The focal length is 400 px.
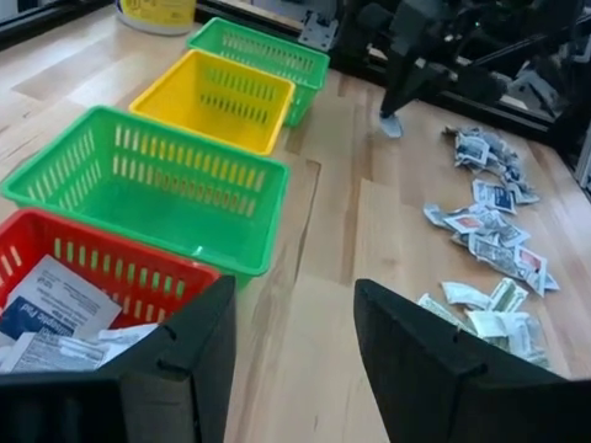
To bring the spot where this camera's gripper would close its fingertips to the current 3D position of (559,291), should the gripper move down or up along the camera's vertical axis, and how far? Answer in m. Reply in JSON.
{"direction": "down", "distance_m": 0.045}

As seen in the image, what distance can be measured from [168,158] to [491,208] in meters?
0.346

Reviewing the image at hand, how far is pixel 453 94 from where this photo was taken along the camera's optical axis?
65.6 cm

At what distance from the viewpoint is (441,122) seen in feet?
1.998

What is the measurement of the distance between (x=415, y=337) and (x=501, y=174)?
0.515m

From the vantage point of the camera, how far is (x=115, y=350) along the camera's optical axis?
0.196 metres

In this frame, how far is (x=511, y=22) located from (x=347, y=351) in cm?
37.7

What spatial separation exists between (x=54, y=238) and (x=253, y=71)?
0.897ft

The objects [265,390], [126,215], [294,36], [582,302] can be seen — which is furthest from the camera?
[294,36]

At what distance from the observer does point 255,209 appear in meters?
0.314

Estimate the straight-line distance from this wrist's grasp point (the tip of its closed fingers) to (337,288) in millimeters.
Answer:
200

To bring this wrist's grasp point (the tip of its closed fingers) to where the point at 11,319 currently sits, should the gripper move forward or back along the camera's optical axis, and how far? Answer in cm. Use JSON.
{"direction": "forward", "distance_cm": 7.9}

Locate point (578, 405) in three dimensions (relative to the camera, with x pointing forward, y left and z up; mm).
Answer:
(42, -29, -19)

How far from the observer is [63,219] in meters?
0.199

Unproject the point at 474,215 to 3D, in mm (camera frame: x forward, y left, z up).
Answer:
(419, -181, 6)

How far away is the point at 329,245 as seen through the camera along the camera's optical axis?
1.106ft

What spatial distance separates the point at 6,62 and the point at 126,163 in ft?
0.724

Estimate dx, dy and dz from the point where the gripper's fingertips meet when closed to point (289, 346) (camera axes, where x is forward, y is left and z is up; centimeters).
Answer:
(14.6, 0.6, -6.0)

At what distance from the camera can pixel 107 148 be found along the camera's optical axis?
0.293 m

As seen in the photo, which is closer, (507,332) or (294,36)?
(507,332)

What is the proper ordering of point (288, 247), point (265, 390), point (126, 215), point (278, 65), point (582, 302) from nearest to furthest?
point (265, 390) < point (126, 215) < point (288, 247) < point (582, 302) < point (278, 65)

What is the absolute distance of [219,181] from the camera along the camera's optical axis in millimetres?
305

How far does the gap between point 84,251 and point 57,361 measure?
5.7cm

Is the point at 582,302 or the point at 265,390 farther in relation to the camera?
the point at 582,302

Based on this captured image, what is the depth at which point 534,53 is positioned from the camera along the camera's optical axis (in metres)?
0.599

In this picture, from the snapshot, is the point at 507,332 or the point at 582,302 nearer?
the point at 507,332

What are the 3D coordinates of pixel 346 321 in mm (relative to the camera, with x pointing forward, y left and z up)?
(285, -35, -71)
